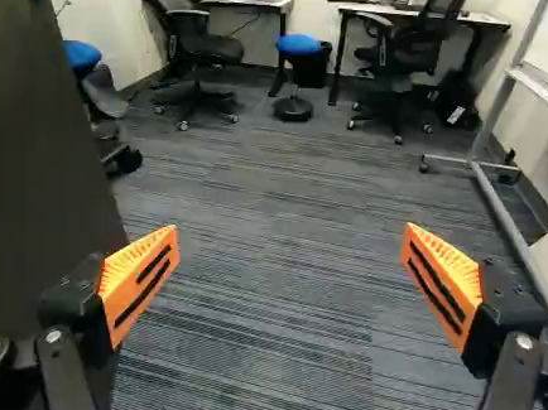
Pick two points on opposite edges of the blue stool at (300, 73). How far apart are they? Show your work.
Real size: about 60.9 cm
Edges: (298, 119), (302, 34)
Size in the image = sqrt((302 - 298)^2 + (119 - 34)^2) = 85 px
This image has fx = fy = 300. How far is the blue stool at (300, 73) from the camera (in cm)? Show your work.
Depth = focal length * real size / size in the image = 300 * 60.9 / 85 = 214.9 cm
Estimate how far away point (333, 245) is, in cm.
136.8
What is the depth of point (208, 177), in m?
1.728
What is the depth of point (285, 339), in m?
1.021
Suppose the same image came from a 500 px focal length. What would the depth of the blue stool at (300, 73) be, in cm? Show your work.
Depth = focal length * real size / size in the image = 500 * 60.9 / 85 = 358.2 cm
